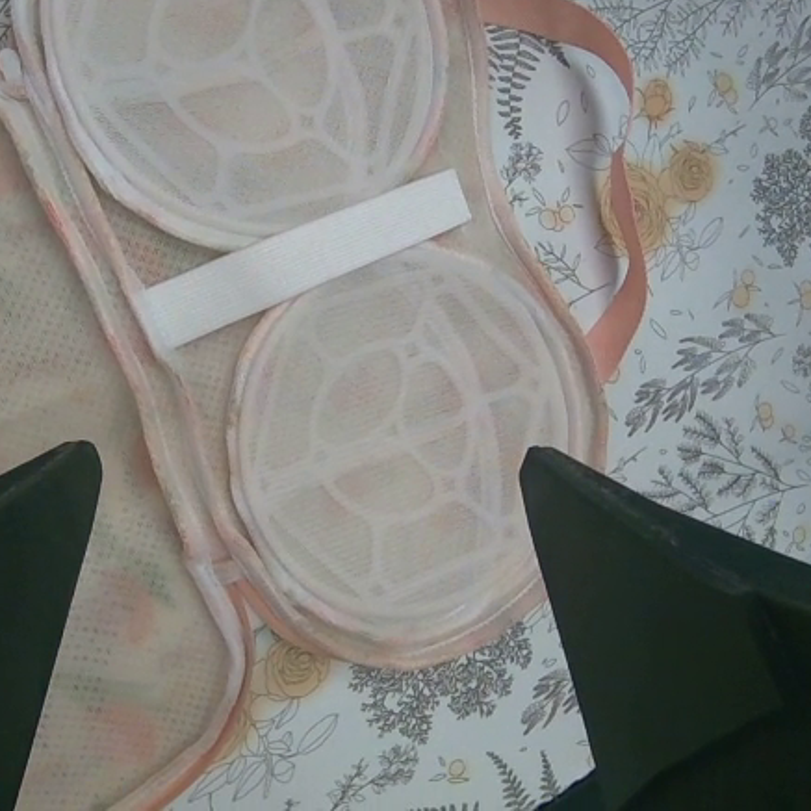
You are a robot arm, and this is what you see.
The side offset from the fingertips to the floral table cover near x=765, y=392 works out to 22.9 cm to the right.
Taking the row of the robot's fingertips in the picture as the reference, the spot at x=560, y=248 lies above it.
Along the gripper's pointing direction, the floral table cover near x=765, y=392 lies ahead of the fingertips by 14.7 cm.
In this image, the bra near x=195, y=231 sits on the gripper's left.
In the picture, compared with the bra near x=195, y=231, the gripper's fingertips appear lower.
